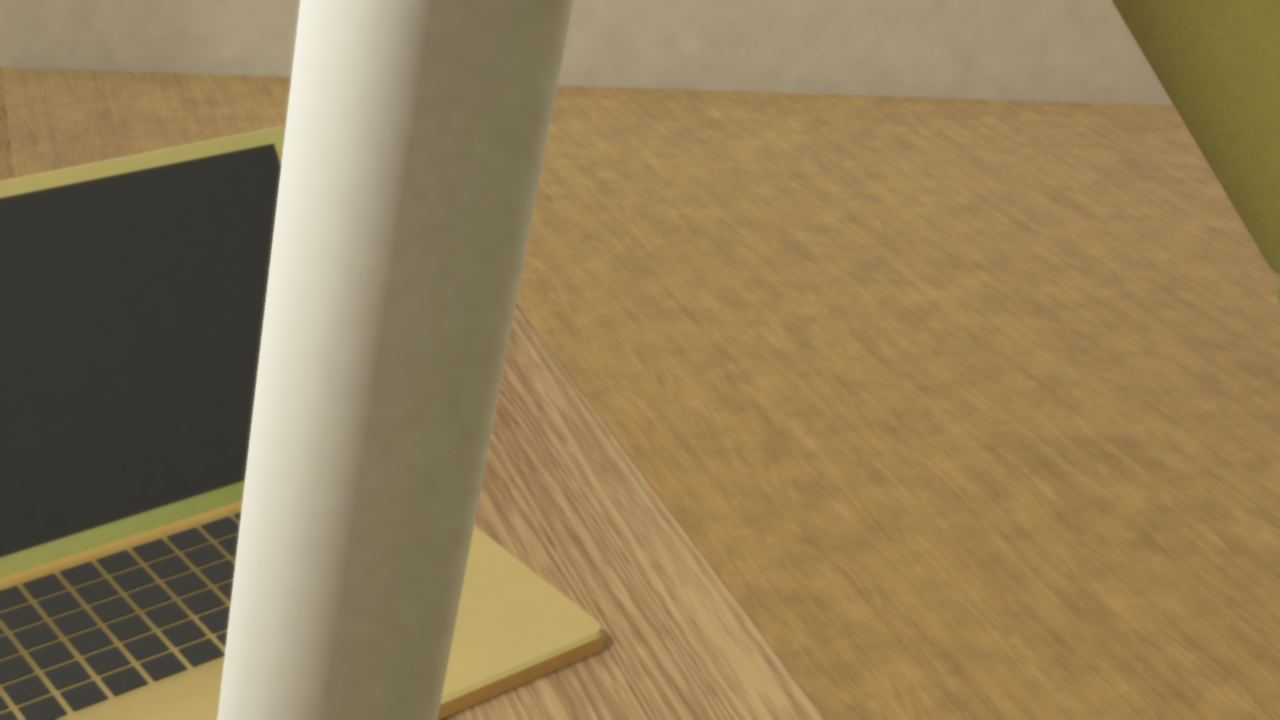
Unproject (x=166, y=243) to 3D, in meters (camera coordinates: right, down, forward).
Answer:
(-0.254, -0.063, 0.958)

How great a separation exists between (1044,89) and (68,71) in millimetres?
2185

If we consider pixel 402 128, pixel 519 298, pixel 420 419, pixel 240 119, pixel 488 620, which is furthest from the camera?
pixel 240 119

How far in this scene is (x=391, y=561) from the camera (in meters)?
0.34

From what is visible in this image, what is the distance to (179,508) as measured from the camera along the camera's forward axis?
0.94 metres

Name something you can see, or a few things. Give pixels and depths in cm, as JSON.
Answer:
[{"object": "laptop", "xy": [168, 445], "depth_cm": 94.0}]

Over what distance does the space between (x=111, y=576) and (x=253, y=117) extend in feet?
9.74

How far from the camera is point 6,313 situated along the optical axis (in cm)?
90.6

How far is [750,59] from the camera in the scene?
3.97m

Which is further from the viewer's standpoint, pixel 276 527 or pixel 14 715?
pixel 14 715

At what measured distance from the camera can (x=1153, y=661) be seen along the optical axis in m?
2.08

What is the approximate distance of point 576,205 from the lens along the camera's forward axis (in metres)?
3.34

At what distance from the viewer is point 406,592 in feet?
1.13

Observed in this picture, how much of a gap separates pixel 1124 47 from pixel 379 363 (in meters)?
3.87

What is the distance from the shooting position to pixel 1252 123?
0.29m

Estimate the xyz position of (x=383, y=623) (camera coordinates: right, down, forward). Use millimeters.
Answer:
(-50, 51, 348)

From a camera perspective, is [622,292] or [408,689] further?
[622,292]

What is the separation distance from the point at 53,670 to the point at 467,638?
0.622 ft
